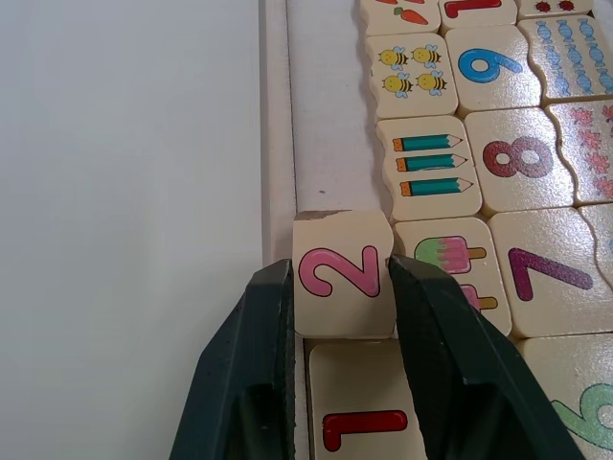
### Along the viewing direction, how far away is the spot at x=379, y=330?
Along the camera's viewing axis, the spot at x=379, y=330 is 3.6 in out.

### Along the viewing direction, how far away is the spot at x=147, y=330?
Along the camera's viewing axis, the spot at x=147, y=330 is 4.6 in out.

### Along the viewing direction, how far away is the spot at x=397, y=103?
Along the camera's viewing axis, the spot at x=397, y=103 is 5.0 in out.

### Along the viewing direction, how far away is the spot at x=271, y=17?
Along the camera's viewing axis, the spot at x=271, y=17 is 5.9 in out.

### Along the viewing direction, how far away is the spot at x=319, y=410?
Along the camera's viewing axis, the spot at x=319, y=410 is 3.8 in out.

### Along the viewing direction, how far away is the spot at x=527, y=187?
Along the camera's viewing axis, the spot at x=527, y=187 is 4.5 in out.

